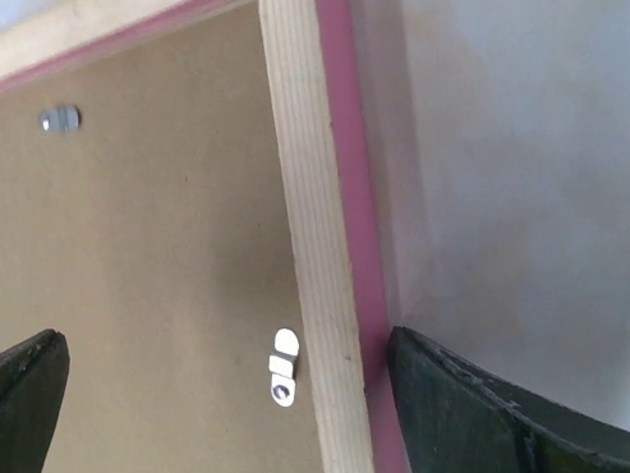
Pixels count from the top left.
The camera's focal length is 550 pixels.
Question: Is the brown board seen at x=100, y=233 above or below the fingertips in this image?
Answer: Above.

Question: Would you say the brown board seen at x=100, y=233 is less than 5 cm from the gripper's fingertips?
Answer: No.

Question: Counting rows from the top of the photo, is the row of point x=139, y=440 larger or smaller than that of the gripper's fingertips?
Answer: Larger.

